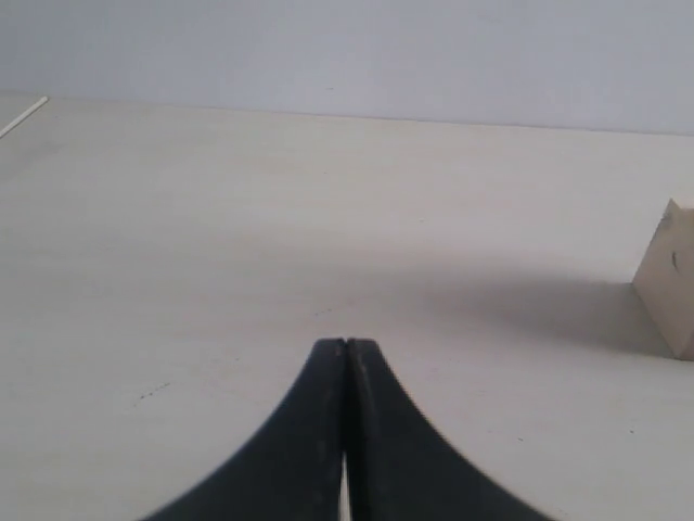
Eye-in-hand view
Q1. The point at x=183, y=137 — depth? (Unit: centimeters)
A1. It's roughly 59.8 centimeters from the lens.

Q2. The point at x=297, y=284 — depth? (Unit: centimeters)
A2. It's roughly 40.4 centimeters from the lens.

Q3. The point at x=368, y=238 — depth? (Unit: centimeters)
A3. It's roughly 45.8 centimeters from the lens.

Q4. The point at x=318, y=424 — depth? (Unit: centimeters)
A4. It's roughly 8.1 centimeters from the lens.

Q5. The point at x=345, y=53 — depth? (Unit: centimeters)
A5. It's roughly 62.1 centimeters from the lens.

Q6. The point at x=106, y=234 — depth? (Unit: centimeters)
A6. It's roughly 44.4 centimeters from the lens.

